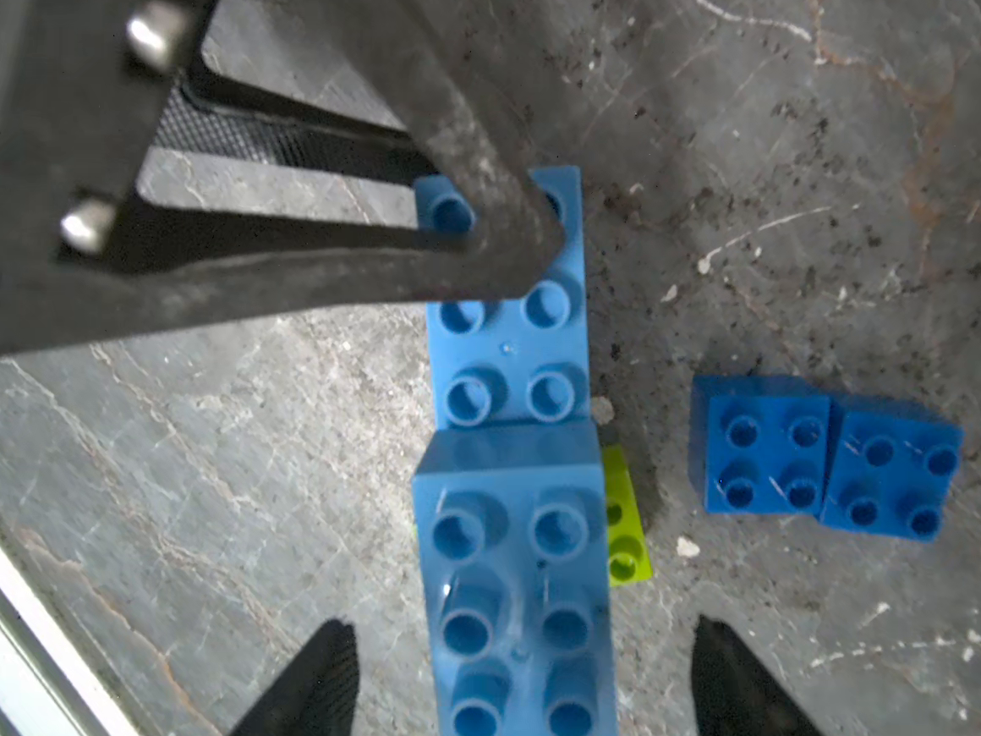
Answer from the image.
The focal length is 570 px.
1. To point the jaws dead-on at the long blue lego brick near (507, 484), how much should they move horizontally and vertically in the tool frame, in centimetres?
left by 0.5; up by 2.7
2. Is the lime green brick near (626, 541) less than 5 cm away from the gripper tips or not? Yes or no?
no
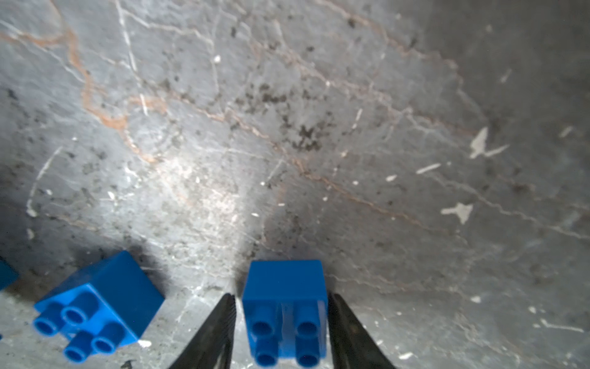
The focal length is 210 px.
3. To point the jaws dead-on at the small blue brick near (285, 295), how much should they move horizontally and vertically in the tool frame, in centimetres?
right by 0.0; up by 1.8
